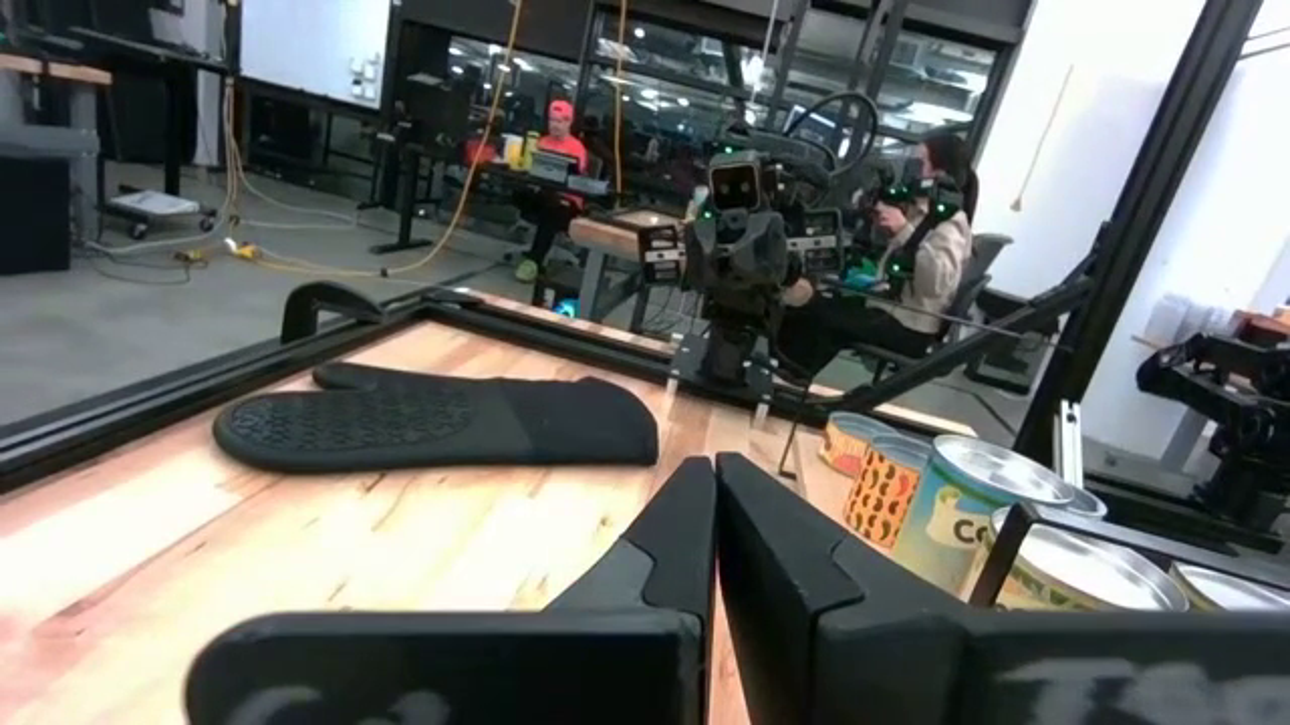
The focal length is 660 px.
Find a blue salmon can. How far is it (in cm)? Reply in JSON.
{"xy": [978, 476], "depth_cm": 30.8}
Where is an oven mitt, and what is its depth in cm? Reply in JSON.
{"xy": [400, 419], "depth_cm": 50.3}
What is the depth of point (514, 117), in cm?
376.4
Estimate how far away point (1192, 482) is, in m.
0.825
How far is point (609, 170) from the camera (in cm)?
380.1
